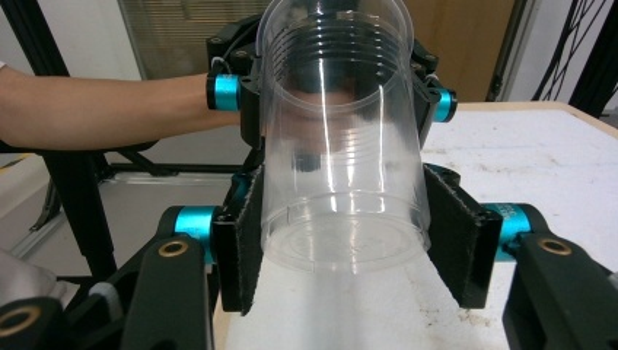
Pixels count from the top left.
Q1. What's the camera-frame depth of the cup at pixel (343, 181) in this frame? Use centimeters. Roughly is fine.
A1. 8 centimeters

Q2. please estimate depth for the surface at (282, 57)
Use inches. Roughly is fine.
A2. 4 inches

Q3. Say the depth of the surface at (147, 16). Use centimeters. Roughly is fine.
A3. 198 centimeters

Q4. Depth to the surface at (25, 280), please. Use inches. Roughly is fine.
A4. 14 inches

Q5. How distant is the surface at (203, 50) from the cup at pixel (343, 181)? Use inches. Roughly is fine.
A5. 90 inches

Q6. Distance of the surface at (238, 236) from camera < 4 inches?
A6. yes

